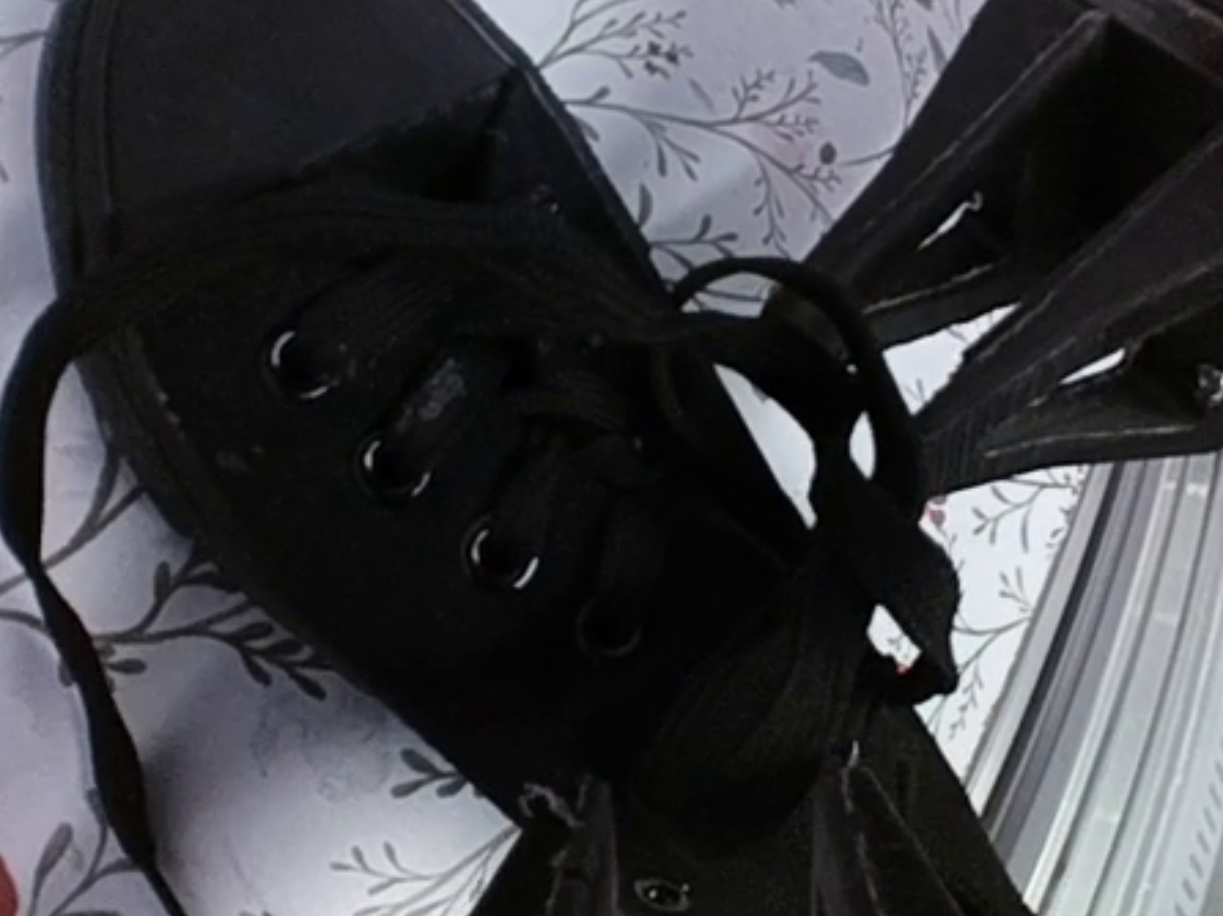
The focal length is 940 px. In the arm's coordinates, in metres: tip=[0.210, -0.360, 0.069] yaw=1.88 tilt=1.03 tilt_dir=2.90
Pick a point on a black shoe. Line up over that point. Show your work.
Black shoe: at (396, 366)
Going straight down, the gripper lands at: (671, 799)
Gap right in the image ≈ -0.033 m
Gap up in the image ≈ 0.048 m
Image right, in the arm's axes = (cos(yaw), sin(yaw)) = (cos(1.88), sin(1.88)) = (-0.304, 0.953)
Image up, in the arm's axes = (-sin(yaw), cos(yaw)) = (-0.953, -0.304)
Move = gap right × image right + gap up × image up = -0.033 × (-0.304, 0.953) + 0.048 × (-0.953, -0.304) = (-0.036, -0.046) m
New position = tip + move = (0.210, -0.360) + (-0.036, -0.046) = (0.174, -0.406) m
Length of the move = √((-0.036)² + (-0.046)²) = 0.058 m
Lined up already (within 0.02 m)? 0.058 ≥ 0.02, so no
